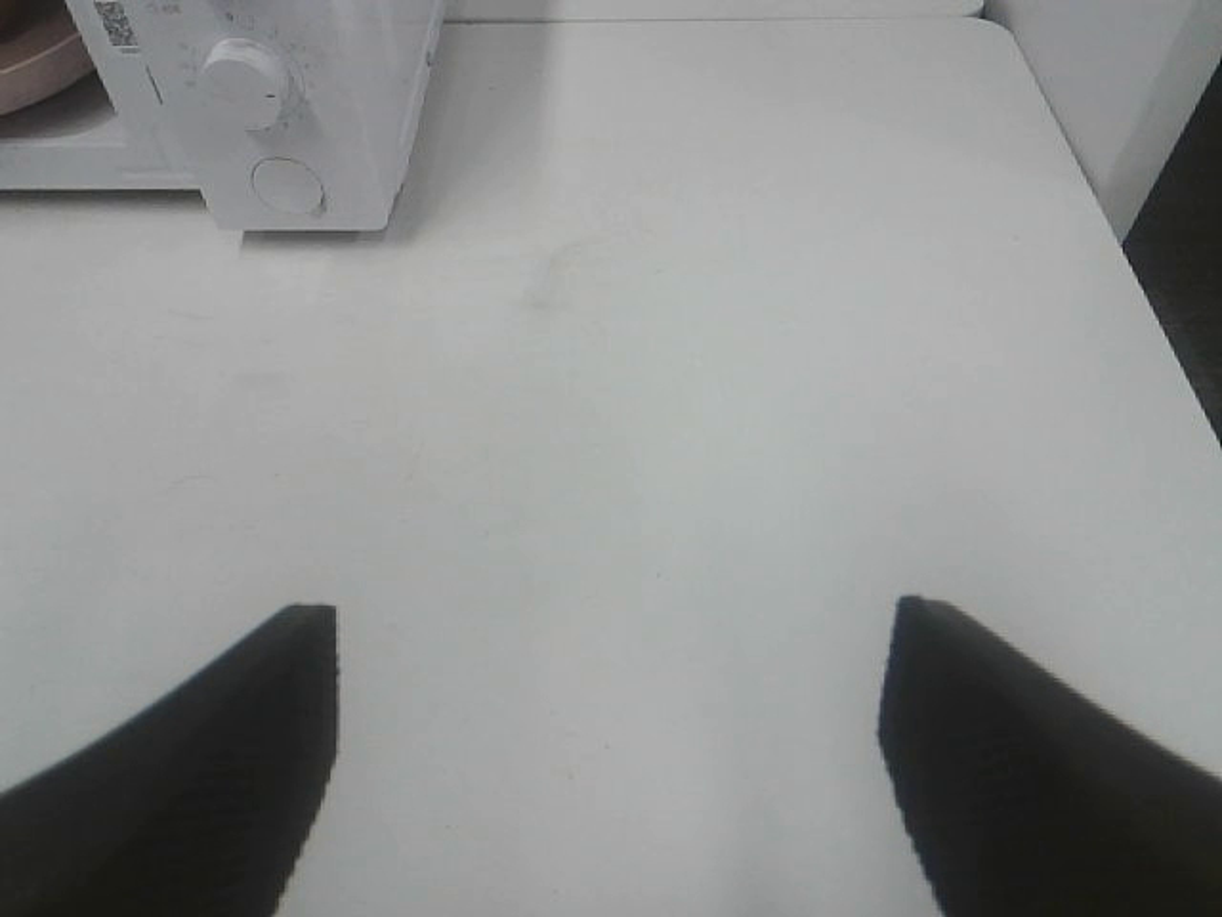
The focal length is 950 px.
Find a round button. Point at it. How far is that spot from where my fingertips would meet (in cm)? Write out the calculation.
Where the fingertips would meet: pixel (612, 668), depth ≈ 12.0 cm
Round button: pixel (287, 182), depth ≈ 46.5 cm
Forward = object depth − fingertip depth = 46.5 − 12.0 = 34.5 cm
Right of the fingertips ≈ -15.7 cm
Down from the fingertips ≈ -14.6 cm
Total distance = √(forward² + right² + down²) = √(34.5² + (-15.7)² + (-14.6)²) = 40.6 cm
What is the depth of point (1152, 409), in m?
0.433
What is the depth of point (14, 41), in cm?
48.8
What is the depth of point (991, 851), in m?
0.094
